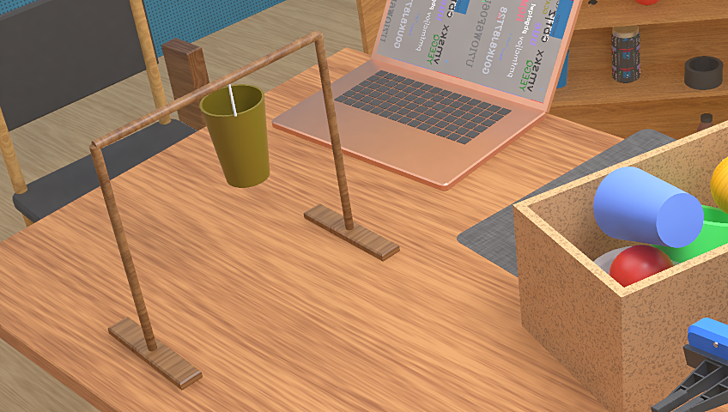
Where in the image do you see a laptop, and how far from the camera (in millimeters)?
(445,86), 1942 millimeters

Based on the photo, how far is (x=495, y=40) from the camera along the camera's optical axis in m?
1.901

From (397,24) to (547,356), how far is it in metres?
0.789

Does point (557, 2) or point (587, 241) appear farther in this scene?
point (557, 2)

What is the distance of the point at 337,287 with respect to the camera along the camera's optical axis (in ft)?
5.132

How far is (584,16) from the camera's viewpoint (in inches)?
123.99

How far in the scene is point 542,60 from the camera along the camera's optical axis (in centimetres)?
184.6

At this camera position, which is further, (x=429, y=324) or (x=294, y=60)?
(x=294, y=60)

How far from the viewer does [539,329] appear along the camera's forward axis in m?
1.412

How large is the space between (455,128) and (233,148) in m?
0.453

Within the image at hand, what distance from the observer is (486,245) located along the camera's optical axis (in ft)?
5.241

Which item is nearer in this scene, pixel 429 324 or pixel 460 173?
pixel 429 324

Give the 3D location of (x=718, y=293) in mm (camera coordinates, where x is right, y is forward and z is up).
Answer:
(360, 1268, -89)

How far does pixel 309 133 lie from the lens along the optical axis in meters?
1.873

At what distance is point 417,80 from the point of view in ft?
6.463

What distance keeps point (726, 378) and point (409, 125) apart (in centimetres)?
90.2

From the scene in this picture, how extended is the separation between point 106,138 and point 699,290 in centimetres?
63.9

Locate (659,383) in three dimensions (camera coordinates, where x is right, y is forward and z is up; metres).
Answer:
(0.306, 1.293, -0.184)
